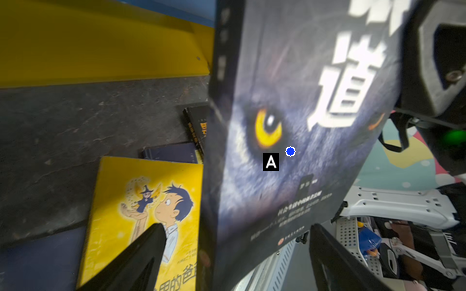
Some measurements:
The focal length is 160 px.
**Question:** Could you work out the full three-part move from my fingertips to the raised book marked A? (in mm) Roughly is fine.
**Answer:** Right: 27 mm, up: 48 mm, forward: 7 mm

